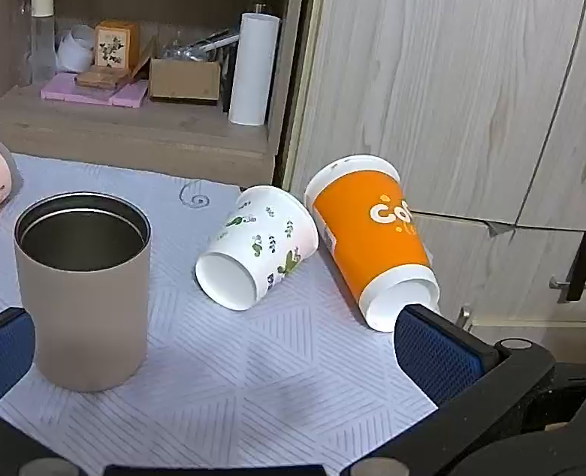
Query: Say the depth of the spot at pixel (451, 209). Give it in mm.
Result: It's about 836mm away.
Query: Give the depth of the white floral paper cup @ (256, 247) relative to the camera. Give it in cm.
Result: That's 38.5cm.
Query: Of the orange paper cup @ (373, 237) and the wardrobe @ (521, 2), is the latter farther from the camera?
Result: yes
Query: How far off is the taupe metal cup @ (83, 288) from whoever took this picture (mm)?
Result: It's about 261mm away.
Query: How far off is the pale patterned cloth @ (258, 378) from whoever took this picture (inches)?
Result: It's about 14.0in away.
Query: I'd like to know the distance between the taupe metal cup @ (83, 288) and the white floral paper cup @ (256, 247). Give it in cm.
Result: Best guess: 14.8cm.
